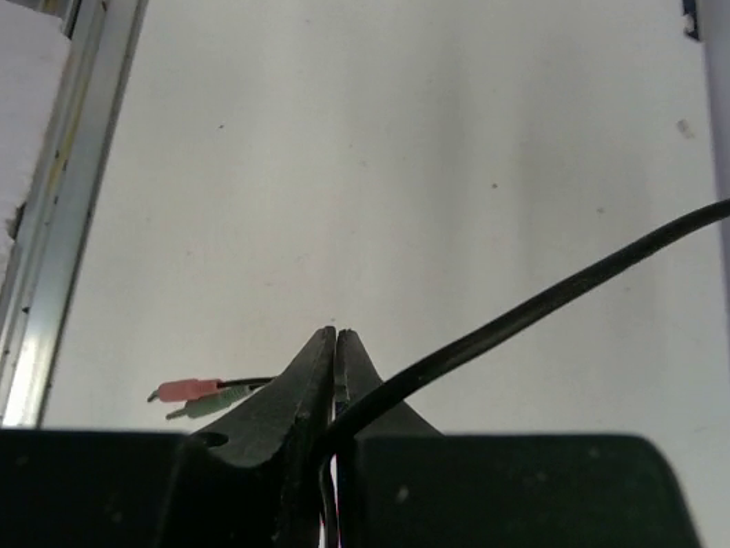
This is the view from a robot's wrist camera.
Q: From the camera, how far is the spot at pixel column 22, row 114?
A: 37.9 cm
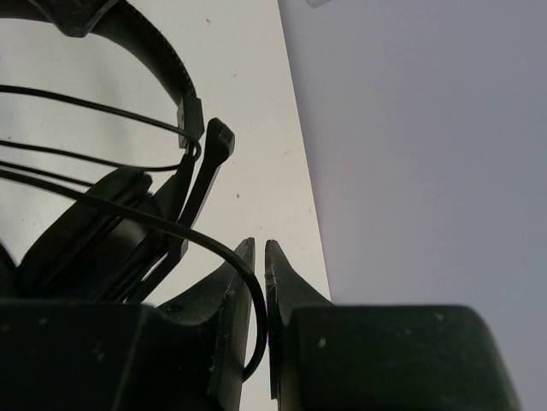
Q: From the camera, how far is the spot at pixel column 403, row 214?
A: 61.6 cm
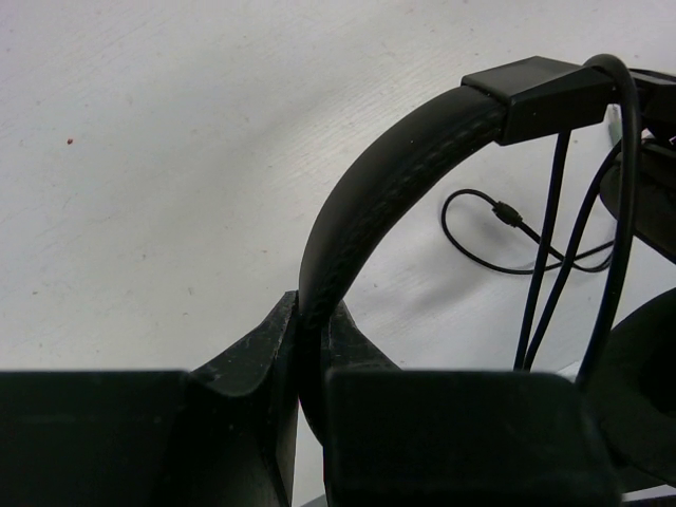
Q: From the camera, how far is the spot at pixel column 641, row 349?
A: 15.5 cm
